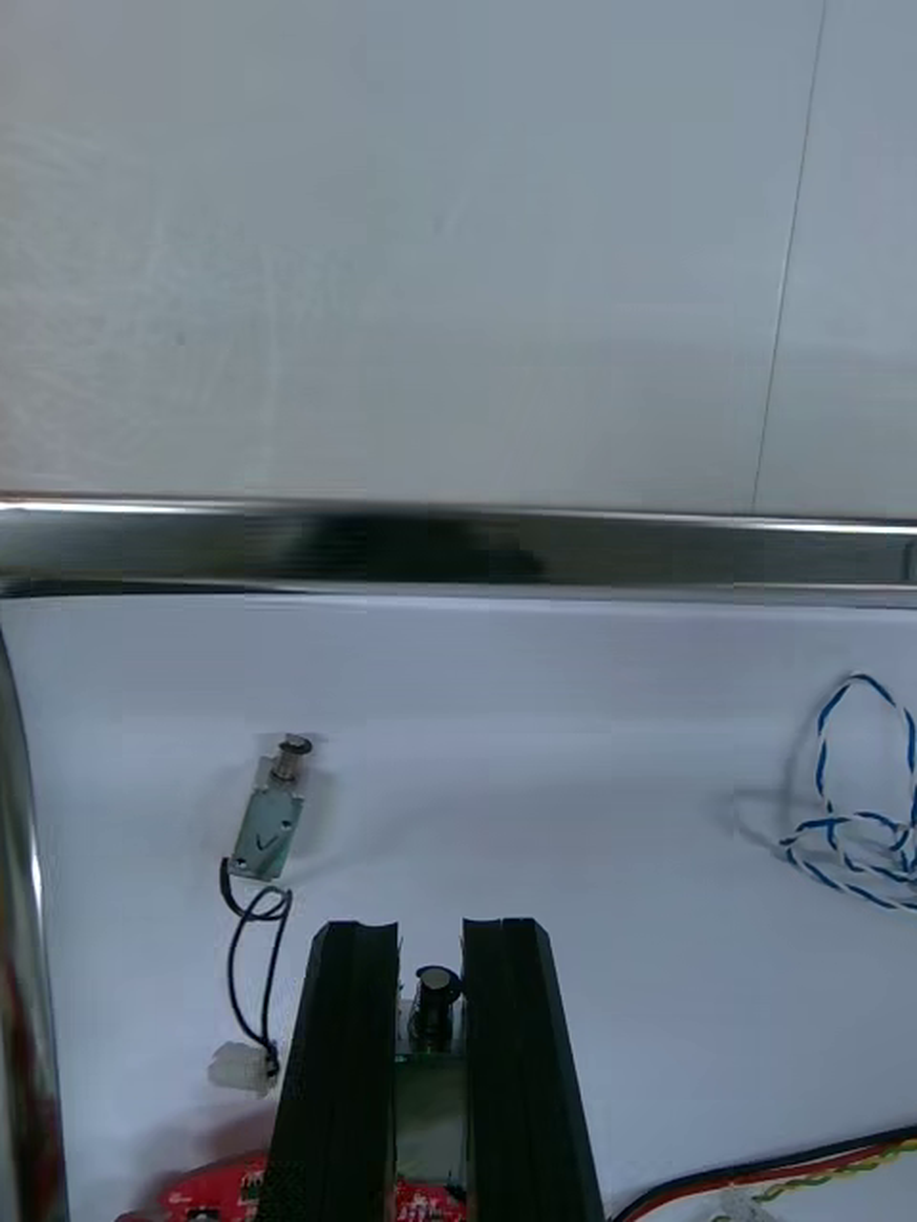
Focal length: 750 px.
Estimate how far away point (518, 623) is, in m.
0.15
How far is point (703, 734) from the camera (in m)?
0.16
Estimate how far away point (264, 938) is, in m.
0.16
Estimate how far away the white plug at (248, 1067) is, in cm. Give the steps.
Actual size ≈ 1.3 cm
Opposite edges: (212, 1061), (270, 1072)
Size in pixels = √((270 − 212)² + (1072 − 1061)²) = 59 px
Distance = focal length × actual size / size in pixels = 750 × 1.3 / 59 = 16.5 cm
